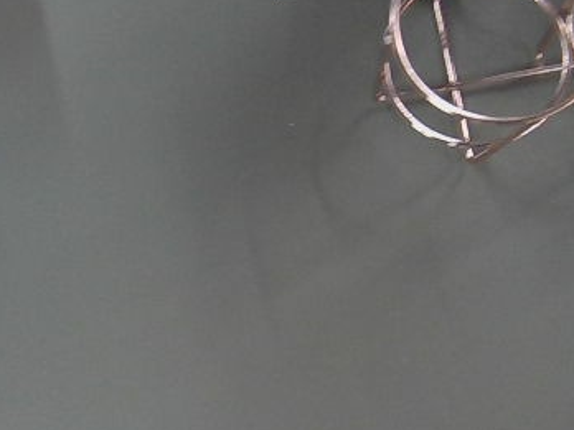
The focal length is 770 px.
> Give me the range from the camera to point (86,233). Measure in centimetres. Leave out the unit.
43.7
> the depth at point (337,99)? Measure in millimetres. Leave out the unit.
436
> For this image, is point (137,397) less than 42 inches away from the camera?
yes
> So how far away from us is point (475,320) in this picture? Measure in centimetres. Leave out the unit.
42.3
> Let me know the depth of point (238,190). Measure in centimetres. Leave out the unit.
43.5
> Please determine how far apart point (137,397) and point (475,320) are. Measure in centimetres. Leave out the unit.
19.1
